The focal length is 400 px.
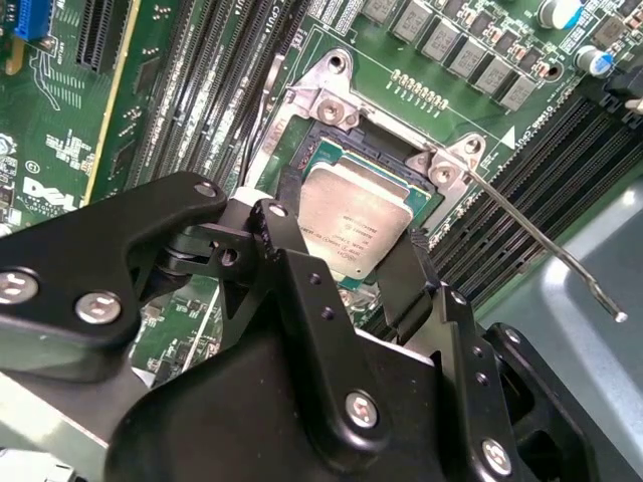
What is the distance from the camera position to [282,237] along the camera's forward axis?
0.333ft

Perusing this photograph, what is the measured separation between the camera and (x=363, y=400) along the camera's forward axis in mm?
64

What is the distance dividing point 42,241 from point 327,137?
9.3cm

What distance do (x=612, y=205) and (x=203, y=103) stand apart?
159mm

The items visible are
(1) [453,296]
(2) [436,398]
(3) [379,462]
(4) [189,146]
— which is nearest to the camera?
(3) [379,462]

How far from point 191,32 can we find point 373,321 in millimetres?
142

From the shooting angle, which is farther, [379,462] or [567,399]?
[567,399]

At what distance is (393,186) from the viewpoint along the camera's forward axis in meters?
0.14

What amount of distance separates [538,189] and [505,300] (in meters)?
0.06

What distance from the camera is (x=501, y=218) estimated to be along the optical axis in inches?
6.08

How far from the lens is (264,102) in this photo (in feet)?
0.44

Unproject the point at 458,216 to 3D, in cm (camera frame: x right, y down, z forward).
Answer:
(5.5, -0.9, 15.8)

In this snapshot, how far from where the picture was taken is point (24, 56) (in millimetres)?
127

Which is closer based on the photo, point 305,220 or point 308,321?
point 308,321

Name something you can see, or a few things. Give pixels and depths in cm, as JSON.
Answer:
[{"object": "locking lever", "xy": [544, 241], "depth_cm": 10.6}]

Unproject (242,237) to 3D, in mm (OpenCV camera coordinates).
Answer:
(-21, 0, 105)

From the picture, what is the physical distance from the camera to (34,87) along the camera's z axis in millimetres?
133

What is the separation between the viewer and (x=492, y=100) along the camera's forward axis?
0.13 metres
